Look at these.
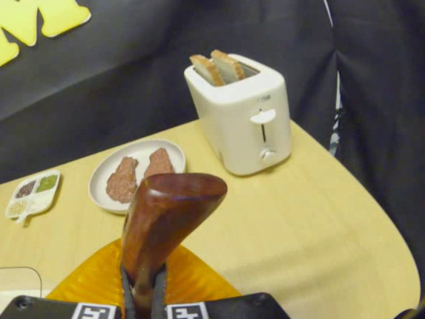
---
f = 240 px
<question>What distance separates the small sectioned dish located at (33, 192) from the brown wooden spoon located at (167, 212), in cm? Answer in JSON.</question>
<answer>{"answer_cm": 58.8}</answer>
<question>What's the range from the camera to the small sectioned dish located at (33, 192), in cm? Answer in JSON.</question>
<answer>{"answer_cm": 47.0}</answer>
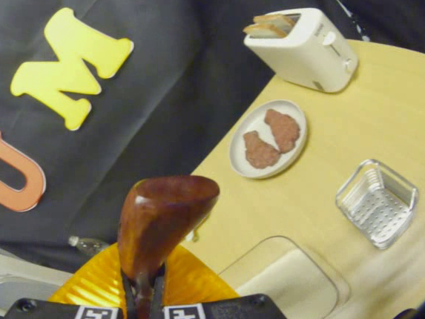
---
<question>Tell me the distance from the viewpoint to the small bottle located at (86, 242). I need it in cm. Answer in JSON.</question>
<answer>{"answer_cm": 55.4}</answer>
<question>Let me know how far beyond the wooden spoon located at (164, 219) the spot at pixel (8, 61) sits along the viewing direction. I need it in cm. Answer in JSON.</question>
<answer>{"answer_cm": 41.8}</answer>
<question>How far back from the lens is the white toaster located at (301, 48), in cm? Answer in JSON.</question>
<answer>{"answer_cm": 36.4}</answer>
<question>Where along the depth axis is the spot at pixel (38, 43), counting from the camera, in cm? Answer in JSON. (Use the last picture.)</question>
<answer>{"answer_cm": 51.2}</answer>
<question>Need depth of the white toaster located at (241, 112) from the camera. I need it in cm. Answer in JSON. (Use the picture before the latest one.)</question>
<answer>{"answer_cm": 31.3}</answer>
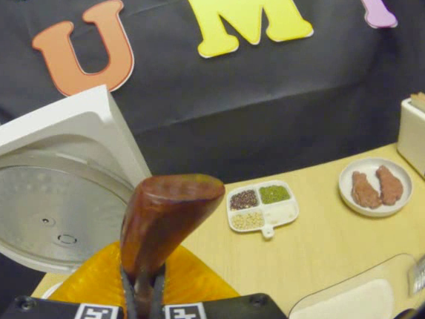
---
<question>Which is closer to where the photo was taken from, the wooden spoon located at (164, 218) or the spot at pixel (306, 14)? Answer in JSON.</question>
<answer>{"answer": "wooden spoon located at (164, 218)"}</answer>
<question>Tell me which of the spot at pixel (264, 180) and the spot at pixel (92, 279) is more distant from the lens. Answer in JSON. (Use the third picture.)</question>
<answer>{"answer": "spot at pixel (264, 180)"}</answer>
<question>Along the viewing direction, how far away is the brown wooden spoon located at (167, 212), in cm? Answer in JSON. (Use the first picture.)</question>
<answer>{"answer_cm": 7.4}</answer>
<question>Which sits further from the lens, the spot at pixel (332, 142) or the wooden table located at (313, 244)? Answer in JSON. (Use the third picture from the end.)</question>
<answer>{"answer": "spot at pixel (332, 142)"}</answer>
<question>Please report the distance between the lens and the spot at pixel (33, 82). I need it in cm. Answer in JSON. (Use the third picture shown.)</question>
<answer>{"answer_cm": 55.2}</answer>
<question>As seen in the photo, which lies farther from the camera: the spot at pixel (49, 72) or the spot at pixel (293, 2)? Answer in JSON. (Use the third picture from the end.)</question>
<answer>{"answer": "spot at pixel (293, 2)"}</answer>
